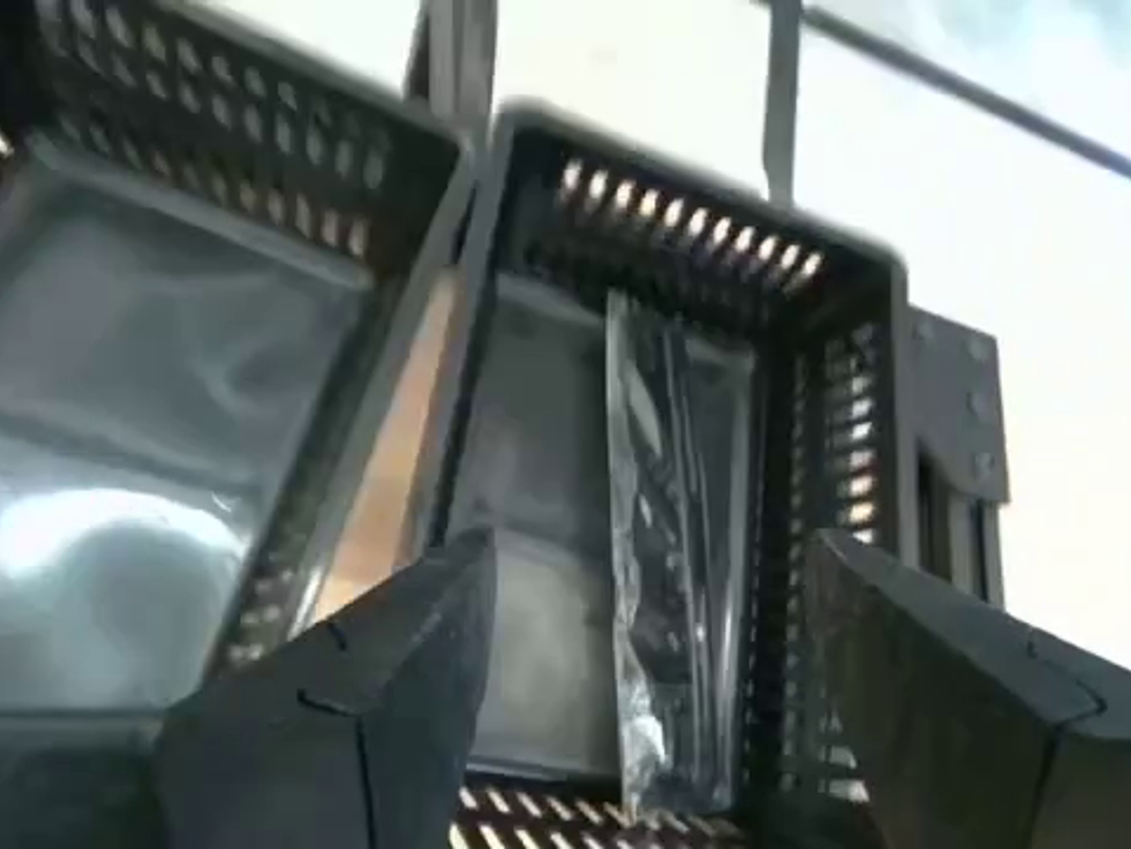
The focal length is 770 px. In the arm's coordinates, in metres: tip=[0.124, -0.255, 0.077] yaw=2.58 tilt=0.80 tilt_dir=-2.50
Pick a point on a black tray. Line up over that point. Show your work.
Black tray: at (597, 220)
Where the gripper would land: (495, 632)
Offset right in the image ≈ 0.014 m
Offset up in the image ≈ 0.100 m
Image right, in the arm's axes = (cos(yaw), sin(yaw)) = (cos(2.58), sin(2.58)) = (-0.846, 0.533)
Image up, in the arm's axes = (-sin(yaw), cos(yaw)) = (-0.533, -0.846)
Move = offset right × image right + offset up × image up = 0.014 × (-0.846, 0.533) + 0.100 × (-0.533, -0.846) = (-0.065, -0.077) m
Goal = tip + move = (0.124, -0.255) + (-0.065, -0.077) = (0.059, -0.332) m
Length of the move = √((-0.065)² + (-0.077)²) = 0.101 m
Already lined up (within 0.02 m)? 0.101 ≥ 0.02, so no
